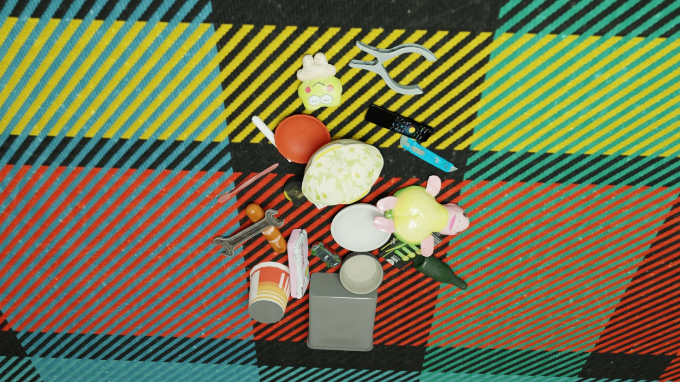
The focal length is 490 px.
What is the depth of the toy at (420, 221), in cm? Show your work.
Edge pixels: (375, 227), (440, 179)
Physical span parallel to the image plane ≈ 19.1 cm
Span in the image = √((440 - 375)² + (227 - 179)²) = 81 px
Depth = focal length × physical span / span in the image = 490 × 19.1 / 81 = 115.5 cm
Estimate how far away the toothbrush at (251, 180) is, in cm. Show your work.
Edge pixels: (217, 200), (278, 165)
Physical span parallel to the image plane ≈ 16.7 cm
Span in the image = √((278 - 217)² + (200 - 165)²) = 70 px
Depth = focal length × physical span / span in the image = 490 × 16.7 / 70 = 116.9 cm
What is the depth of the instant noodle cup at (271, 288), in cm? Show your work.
Edge pixels: (270, 261), (267, 323)
Physical span parallel to the image plane ≈ 16.8 cm
Span in the image = √((270 - 267)² + (323 - 261)²) = 62 px
Depth = focal length × physical span / span in the image = 490 × 16.8 / 62 = 132.8 cm
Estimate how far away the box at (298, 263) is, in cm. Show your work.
Edge pixels: (297, 228), (299, 299)
Physical span parallel to the image plane ≈ 18.4 cm
Span in the image = √((299 - 297)² + (299 - 228)²) = 71 px
Depth = focal length × physical span / span in the image = 490 × 18.4 / 71 = 127.0 cm
